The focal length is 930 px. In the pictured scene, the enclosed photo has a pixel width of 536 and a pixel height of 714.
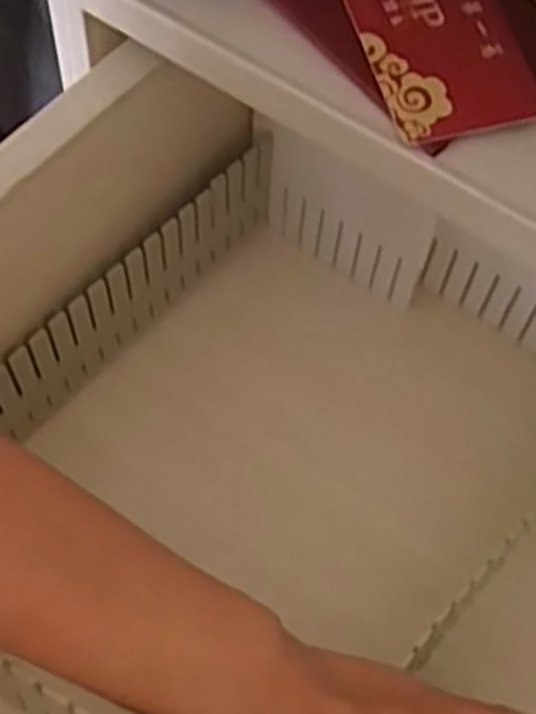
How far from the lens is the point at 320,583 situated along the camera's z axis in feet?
1.520

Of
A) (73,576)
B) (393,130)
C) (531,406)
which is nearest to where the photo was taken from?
(73,576)

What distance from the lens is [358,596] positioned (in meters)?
0.459

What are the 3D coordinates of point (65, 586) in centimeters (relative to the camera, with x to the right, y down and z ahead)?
(-5.9, 6.7, 26.9)

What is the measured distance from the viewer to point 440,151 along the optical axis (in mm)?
324

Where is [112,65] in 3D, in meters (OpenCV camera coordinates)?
(-0.066, -0.124, 0.390)

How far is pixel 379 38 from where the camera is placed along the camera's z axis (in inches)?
13.40

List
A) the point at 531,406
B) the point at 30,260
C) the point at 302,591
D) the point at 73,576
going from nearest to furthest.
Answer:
the point at 73,576, the point at 30,260, the point at 302,591, the point at 531,406

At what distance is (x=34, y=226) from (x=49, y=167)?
1.04 inches

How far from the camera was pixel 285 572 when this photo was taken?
1.529ft

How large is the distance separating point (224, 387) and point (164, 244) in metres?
0.089

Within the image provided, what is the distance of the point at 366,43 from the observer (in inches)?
13.29

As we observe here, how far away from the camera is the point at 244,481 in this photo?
0.491 metres

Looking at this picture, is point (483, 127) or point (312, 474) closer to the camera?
point (483, 127)

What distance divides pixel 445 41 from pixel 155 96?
0.130m

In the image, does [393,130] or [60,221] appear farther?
[60,221]

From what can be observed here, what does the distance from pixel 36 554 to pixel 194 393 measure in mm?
242

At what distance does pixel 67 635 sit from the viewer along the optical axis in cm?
27.5

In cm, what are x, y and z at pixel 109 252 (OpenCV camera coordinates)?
(-7.5, -5.0, 43.7)

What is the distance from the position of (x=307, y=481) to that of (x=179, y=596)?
0.205 meters

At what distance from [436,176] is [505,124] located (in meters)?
0.033

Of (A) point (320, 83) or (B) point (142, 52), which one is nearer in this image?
(A) point (320, 83)

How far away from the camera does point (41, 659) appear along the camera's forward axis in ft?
0.911
